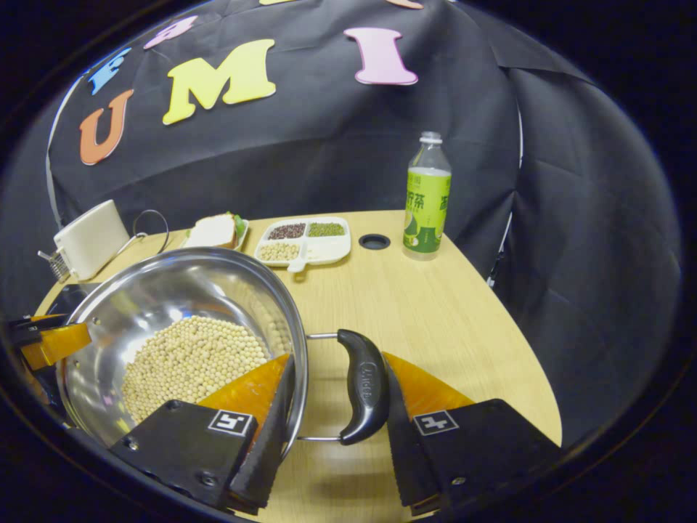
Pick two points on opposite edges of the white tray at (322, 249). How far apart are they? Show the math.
Real span ≈ 16.3 cm
Edges: (256, 248), (350, 240)
Span in the image = sqrt((350 - 256)^2 + (248 - 240)^2) = 94 px
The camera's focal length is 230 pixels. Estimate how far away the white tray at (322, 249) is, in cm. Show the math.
Depth = focal length * real span / span in the image = 230 * 16.3 / 94 = 39.9 cm
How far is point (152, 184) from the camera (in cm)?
52.8
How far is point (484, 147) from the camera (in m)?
0.495
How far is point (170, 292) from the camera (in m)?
0.211
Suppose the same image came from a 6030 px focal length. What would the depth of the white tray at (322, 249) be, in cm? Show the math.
Depth = focal length * real span / span in the image = 6030 * 16.3 / 94 = 1045.6 cm
